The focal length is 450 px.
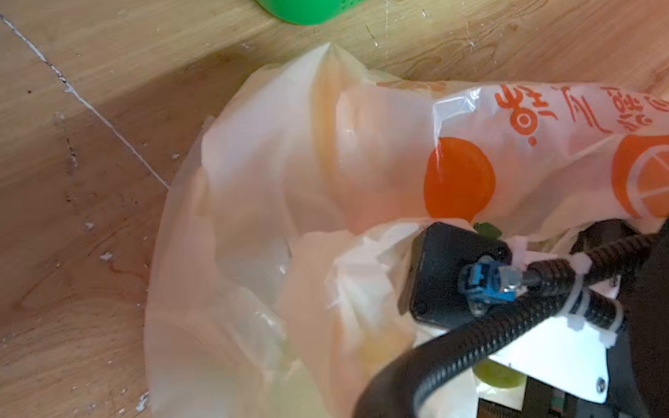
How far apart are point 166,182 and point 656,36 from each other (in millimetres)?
446

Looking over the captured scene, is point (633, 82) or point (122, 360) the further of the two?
point (633, 82)

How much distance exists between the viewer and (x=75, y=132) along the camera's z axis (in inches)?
12.07

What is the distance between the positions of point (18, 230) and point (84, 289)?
0.04m

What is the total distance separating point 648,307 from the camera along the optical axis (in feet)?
0.30

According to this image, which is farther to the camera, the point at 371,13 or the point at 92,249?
the point at 371,13

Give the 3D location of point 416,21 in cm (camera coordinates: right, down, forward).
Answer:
(6.6, -13.8, 35.7)

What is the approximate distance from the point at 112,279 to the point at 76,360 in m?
0.04

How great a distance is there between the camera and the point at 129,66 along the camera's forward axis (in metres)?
0.32

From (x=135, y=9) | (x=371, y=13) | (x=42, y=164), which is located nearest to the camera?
(x=42, y=164)

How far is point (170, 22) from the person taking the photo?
33.2cm

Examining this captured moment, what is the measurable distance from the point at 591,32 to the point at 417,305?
36.6 cm

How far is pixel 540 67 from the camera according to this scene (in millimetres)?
362

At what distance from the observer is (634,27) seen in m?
0.39

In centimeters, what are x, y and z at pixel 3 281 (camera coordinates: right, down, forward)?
(-15.7, 3.4, 28.3)

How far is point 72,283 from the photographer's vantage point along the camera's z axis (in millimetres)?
285

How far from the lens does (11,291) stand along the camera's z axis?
28.2cm

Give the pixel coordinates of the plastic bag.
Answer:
(254, 317)
